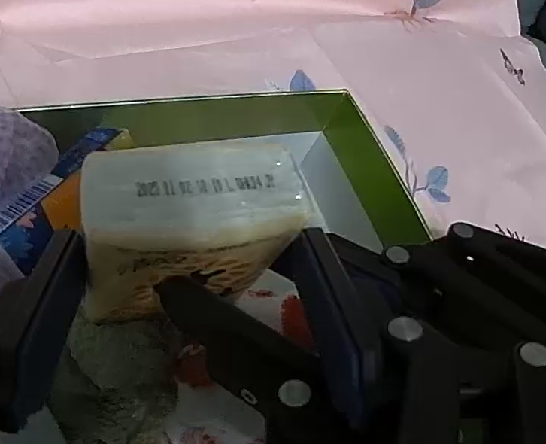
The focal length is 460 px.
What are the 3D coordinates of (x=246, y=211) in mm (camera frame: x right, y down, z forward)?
(-6, -2, 103)

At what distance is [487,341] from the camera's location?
0.112 metres

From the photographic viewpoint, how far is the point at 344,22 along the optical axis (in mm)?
410

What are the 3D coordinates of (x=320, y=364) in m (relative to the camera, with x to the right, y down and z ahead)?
(0.011, 0.031, 0.097)

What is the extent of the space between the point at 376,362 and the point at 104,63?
11.10 inches

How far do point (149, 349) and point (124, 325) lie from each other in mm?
11

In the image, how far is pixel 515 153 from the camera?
0.411 meters

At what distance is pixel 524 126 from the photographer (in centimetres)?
45.1

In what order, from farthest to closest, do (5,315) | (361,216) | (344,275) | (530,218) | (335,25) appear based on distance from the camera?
(335,25), (530,218), (361,216), (344,275), (5,315)

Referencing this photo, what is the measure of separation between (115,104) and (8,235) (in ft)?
0.239

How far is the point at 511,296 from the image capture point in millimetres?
121

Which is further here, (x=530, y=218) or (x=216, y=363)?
(x=530, y=218)

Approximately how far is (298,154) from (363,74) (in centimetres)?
13.9

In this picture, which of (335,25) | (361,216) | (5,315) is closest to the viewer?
(5,315)

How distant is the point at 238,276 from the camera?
0.127 m

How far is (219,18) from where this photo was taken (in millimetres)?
377

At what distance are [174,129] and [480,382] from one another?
0.584 feet

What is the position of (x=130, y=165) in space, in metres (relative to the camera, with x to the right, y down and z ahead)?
(-0.031, -0.012, 0.096)

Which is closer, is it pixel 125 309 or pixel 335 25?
pixel 125 309

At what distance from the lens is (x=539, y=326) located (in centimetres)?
10.7

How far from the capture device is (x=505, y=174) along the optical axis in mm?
384

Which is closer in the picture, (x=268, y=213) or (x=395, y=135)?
(x=268, y=213)

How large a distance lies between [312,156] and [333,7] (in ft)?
0.795
